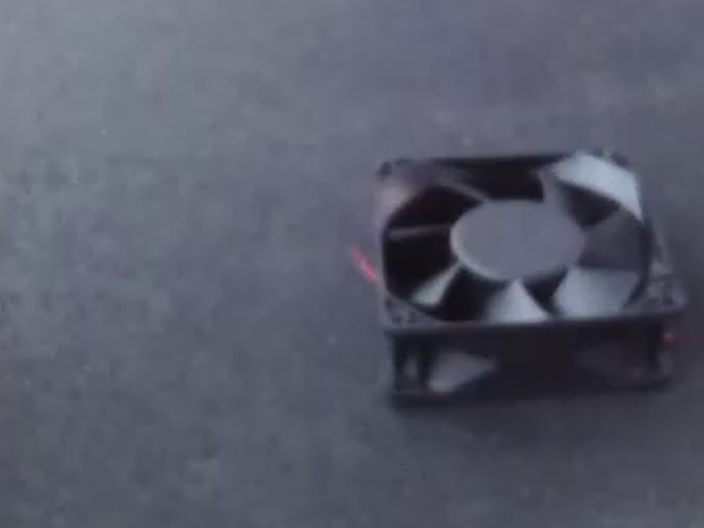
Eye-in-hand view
Side to side, the width of the cooling fan is about 9.2 centimetres.
